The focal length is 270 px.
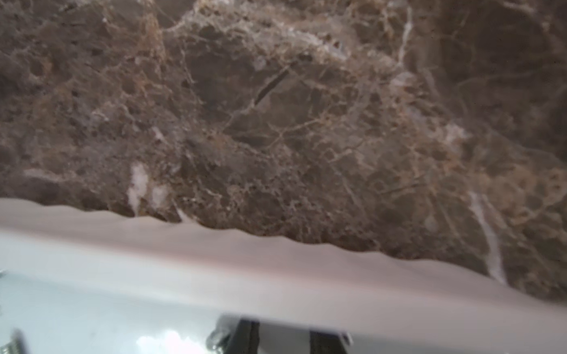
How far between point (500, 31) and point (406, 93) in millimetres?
38

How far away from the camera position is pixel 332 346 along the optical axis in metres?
0.077

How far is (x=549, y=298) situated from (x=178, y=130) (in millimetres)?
144

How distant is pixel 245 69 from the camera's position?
10.3 centimetres

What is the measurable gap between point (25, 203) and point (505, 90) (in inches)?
7.38

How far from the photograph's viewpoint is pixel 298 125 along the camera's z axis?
102 mm

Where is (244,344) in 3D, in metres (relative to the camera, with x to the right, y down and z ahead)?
(-0.011, 0.044, 0.078)

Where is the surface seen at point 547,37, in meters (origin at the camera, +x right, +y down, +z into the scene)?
(0.091, -0.045, 0.096)

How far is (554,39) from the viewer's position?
0.313 feet

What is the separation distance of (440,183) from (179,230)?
98 millimetres

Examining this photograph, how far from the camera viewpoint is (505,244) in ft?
0.319

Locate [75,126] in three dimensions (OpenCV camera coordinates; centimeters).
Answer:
(-8.4, -1.9, 10.9)

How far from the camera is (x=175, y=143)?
0.106 m

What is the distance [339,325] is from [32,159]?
135 mm

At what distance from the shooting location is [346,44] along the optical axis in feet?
0.330

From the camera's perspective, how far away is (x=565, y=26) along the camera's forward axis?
0.095m

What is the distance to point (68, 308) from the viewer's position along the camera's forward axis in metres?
0.107

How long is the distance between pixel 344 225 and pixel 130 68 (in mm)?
100
